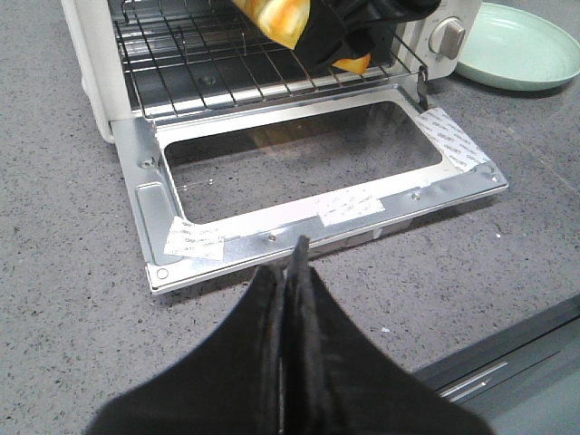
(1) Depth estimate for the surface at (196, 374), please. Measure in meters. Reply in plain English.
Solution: The depth is 0.067 m.
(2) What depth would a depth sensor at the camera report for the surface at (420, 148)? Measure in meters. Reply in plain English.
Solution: About 0.407 m.
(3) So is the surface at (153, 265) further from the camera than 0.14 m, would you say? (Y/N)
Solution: Y
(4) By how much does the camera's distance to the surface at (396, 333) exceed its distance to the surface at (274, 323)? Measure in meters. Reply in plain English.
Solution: The surface at (396, 333) is 0.210 m farther back.
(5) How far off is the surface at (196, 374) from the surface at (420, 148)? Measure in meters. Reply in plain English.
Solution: About 0.372 m apart.
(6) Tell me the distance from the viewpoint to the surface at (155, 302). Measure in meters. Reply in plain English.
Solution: Around 0.305 m.
